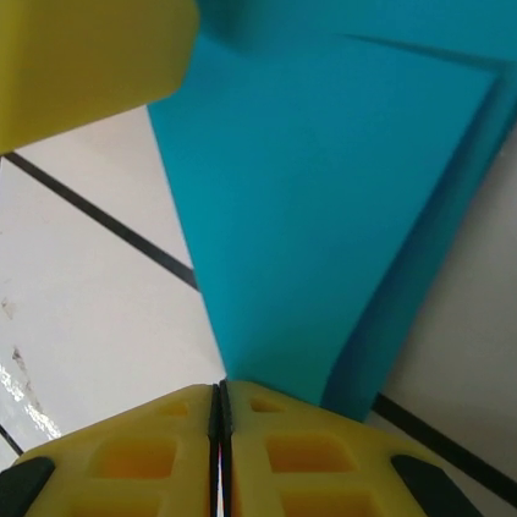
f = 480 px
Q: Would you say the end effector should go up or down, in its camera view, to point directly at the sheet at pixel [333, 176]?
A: up
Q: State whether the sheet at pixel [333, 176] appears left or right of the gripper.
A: right
